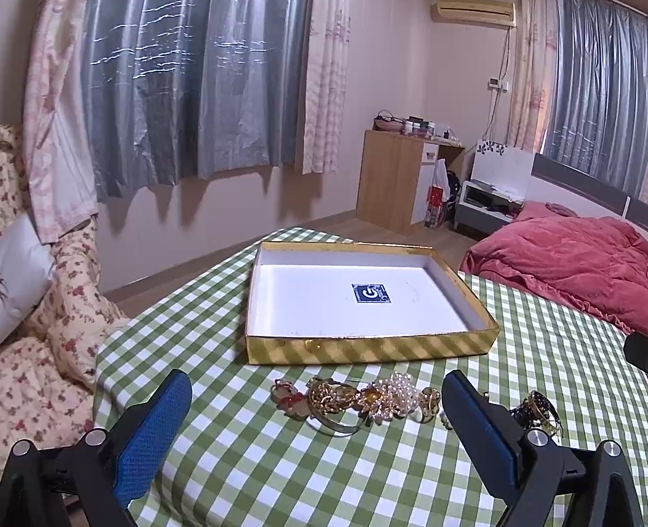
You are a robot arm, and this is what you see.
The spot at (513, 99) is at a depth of 218.1 cm.
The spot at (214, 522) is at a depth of 16.6 cm.
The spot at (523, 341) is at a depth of 38.5 cm.
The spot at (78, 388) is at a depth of 44.0 cm.
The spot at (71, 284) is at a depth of 50.8 cm.
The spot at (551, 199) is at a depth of 214.9 cm.
